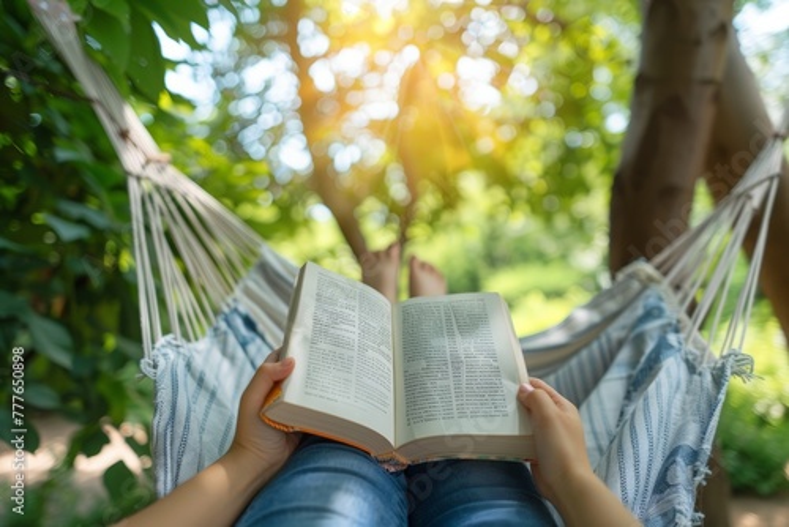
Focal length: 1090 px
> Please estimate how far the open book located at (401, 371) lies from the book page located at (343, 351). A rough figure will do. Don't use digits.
Three inches.
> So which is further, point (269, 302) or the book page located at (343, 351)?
Point (269, 302).
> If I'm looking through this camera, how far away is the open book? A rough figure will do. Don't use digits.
Forty-one inches.
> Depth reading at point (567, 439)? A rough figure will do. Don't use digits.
Thirty-seven inches.
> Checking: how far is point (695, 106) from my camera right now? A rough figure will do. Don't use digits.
Fifty-four inches.
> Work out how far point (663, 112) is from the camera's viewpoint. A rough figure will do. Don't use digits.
Fifty-four inches.
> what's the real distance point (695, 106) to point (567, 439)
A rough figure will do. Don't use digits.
Twenty-three inches.
